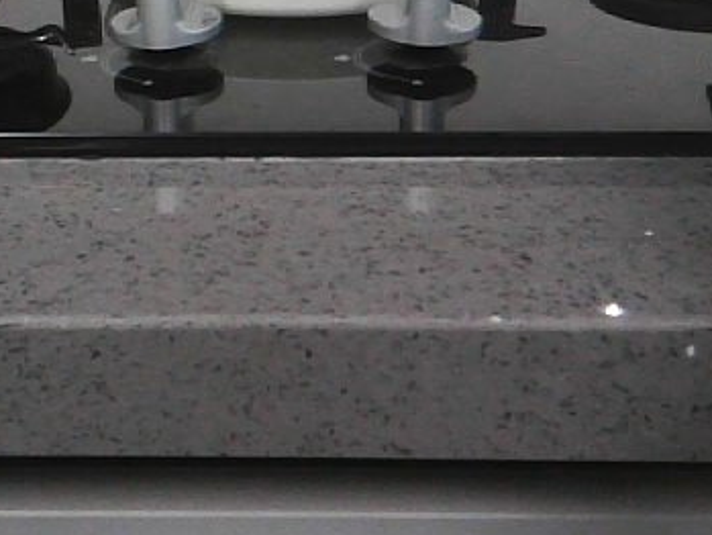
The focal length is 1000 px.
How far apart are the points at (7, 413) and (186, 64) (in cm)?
15.7
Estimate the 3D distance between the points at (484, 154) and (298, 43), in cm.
12.4
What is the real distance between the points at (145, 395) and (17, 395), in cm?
3.1
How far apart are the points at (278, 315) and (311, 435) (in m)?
0.03
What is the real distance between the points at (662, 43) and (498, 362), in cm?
66.9
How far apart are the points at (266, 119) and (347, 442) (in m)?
0.63
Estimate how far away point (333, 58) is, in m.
0.41
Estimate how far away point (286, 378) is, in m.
0.24
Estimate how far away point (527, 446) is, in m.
0.24
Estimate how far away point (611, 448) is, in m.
0.24
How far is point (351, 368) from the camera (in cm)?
23.7
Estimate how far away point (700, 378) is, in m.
0.24
